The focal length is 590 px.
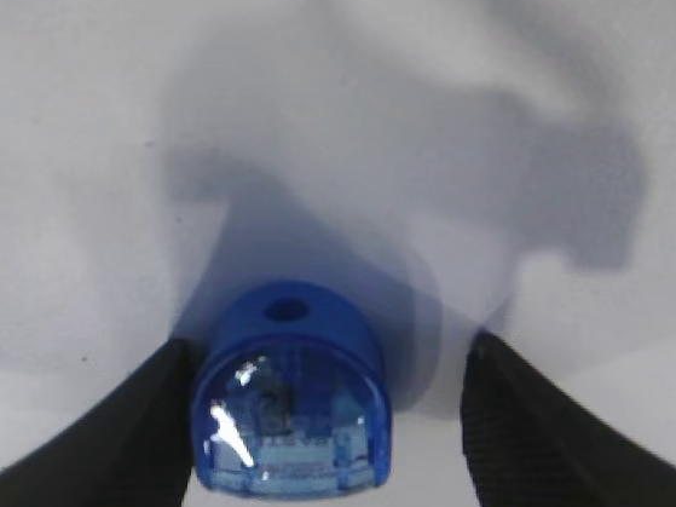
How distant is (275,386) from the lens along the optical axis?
10.0cm

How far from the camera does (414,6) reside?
0.092 meters

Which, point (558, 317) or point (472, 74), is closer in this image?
point (472, 74)

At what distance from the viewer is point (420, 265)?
0.112 metres

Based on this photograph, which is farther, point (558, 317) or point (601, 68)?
point (558, 317)

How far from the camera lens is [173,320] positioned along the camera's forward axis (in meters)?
0.117

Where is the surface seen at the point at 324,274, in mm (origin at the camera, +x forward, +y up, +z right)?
(112, -4, -3)

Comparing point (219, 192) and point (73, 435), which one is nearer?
point (73, 435)

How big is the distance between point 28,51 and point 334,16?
0.049 metres

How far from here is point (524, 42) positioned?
0.094 meters

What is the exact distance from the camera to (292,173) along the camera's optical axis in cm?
10.3

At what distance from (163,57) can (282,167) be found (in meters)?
0.026

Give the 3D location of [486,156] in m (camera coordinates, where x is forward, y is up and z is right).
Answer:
(0.103, 0.017, 0.026)

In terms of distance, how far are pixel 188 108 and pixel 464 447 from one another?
0.273 ft

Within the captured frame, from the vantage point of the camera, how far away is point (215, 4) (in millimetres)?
91

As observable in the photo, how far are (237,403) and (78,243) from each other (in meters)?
0.042

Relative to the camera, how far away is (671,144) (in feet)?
0.335

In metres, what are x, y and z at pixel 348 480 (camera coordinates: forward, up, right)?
(0.112, -0.042, 0.002)

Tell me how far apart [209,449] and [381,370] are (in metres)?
0.034

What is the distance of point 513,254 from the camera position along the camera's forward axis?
4.37 inches

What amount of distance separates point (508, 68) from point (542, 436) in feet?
0.185
